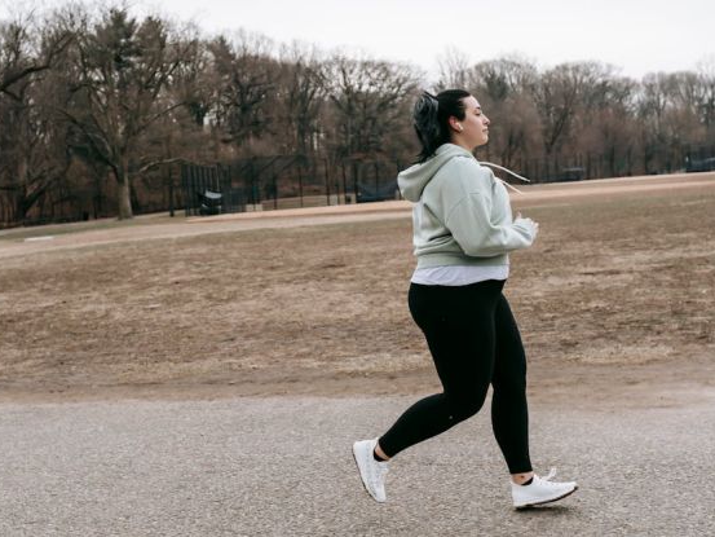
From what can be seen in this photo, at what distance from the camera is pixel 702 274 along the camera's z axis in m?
11.9

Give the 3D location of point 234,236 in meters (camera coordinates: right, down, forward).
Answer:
(-3.11, -0.82, 24.13)

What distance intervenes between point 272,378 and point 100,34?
42158mm

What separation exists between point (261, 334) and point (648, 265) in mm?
5703

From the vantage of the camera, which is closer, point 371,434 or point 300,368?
point 371,434

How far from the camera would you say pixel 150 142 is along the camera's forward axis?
2109 inches

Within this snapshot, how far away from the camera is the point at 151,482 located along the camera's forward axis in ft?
15.6

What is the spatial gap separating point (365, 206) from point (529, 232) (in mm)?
40525

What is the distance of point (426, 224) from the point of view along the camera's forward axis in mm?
3925

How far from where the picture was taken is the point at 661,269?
41.3 ft

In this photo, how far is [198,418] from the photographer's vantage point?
245 inches

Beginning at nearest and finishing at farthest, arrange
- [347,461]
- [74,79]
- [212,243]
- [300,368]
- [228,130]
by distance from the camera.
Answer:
[347,461] < [300,368] < [212,243] < [74,79] < [228,130]

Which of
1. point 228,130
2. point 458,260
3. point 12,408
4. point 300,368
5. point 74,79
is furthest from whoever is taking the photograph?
point 228,130

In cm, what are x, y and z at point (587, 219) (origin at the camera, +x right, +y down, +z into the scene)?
(514, -110, 2157)

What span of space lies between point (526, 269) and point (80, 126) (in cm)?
3797

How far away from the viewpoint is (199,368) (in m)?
8.59

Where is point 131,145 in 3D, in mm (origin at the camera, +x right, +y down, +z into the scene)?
(-11251, -6108, 47338)

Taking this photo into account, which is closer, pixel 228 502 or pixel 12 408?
pixel 228 502

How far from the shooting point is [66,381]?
27.3 feet

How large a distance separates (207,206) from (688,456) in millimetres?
41288

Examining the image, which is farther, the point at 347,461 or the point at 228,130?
the point at 228,130

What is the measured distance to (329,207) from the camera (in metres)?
45.3

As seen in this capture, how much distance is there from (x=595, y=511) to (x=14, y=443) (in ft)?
11.8
